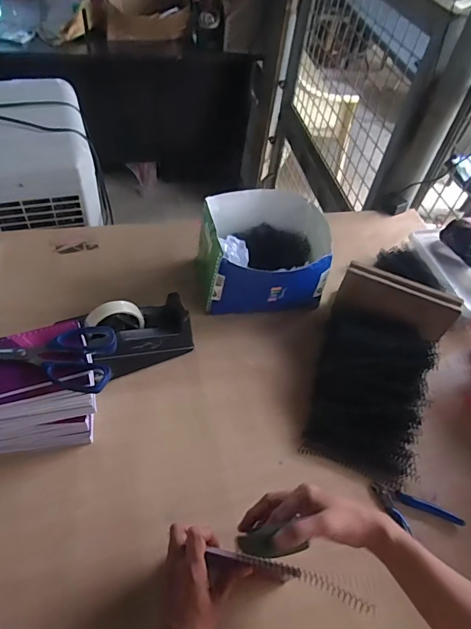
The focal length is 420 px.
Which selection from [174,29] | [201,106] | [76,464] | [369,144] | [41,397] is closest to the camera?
[41,397]

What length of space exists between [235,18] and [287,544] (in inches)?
90.96

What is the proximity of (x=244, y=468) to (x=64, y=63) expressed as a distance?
2.336m

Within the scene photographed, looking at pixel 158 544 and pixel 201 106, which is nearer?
pixel 158 544

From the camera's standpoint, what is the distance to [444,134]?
1.018m

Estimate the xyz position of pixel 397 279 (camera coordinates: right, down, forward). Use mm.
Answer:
(290, -62, 765)

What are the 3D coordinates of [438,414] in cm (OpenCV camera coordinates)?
(32.6, 16.1, 67.9)

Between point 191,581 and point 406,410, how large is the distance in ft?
1.363

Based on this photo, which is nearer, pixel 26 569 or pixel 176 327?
pixel 26 569

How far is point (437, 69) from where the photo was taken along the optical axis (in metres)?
0.933

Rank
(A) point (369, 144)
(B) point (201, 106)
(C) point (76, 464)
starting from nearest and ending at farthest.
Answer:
(C) point (76, 464)
(A) point (369, 144)
(B) point (201, 106)

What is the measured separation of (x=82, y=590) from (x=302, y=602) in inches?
10.71

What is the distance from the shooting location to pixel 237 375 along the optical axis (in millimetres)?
721

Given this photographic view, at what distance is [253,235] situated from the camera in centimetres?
89.3

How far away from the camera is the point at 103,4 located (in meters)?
1.958

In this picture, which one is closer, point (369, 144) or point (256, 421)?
point (256, 421)

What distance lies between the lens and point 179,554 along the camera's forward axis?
46.3 cm

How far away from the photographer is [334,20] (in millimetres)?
1515

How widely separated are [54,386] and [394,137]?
1.040m

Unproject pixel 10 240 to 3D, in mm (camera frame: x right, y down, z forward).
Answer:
(-463, -152, 864)

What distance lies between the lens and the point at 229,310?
766 mm

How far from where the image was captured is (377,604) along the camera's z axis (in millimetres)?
511

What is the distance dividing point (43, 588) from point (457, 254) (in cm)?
94.4
